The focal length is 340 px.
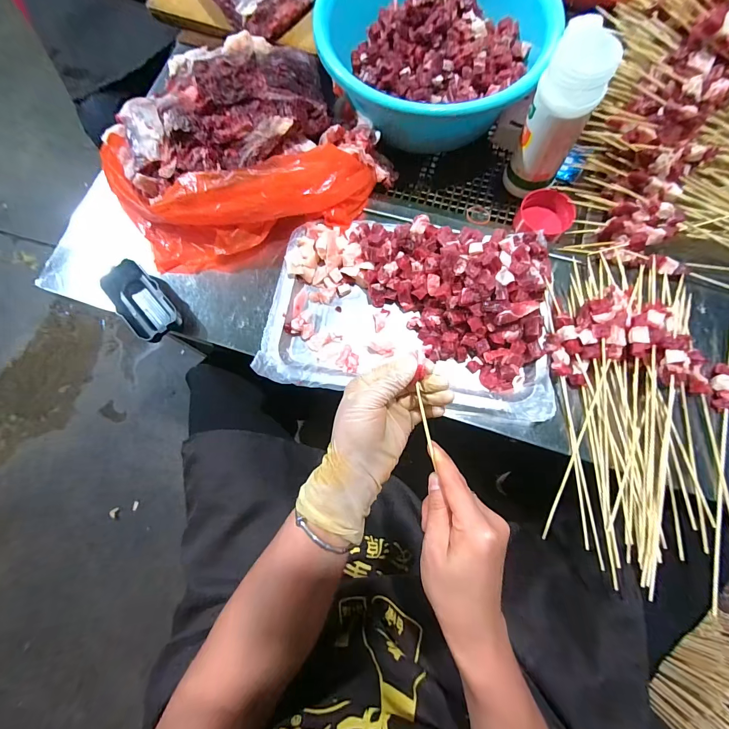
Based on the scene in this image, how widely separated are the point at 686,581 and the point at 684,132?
1.536 ft

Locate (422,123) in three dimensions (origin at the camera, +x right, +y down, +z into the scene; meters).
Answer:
(0.074, -0.311, 0.445)

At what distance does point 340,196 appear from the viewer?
16.26 inches

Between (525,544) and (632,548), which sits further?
(525,544)

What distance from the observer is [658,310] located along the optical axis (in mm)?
351

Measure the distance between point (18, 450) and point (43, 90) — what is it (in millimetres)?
1359

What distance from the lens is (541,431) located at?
1.213ft

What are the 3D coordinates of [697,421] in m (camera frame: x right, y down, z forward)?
(0.353, 0.060, 0.365)

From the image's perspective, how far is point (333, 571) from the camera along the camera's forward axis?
277mm

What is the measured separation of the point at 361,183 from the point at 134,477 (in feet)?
3.107

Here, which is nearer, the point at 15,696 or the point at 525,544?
the point at 525,544

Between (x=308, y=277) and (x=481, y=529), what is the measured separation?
1.047 ft

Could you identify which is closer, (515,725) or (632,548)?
(515,725)

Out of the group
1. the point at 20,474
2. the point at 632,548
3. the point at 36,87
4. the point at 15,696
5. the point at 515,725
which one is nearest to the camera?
the point at 515,725

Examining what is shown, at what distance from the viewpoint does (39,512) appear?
0.884 m

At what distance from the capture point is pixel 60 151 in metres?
1.279

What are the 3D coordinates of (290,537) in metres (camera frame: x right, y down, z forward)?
(-0.060, 0.140, 0.279)

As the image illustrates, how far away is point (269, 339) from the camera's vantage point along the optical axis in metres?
0.393

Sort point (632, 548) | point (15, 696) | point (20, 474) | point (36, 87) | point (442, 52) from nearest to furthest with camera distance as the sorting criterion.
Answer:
1. point (632, 548)
2. point (442, 52)
3. point (15, 696)
4. point (20, 474)
5. point (36, 87)

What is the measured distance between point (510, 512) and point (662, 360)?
53.1cm

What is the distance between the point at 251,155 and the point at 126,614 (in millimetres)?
1046

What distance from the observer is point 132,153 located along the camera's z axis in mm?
415

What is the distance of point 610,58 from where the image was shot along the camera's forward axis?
1.062 feet
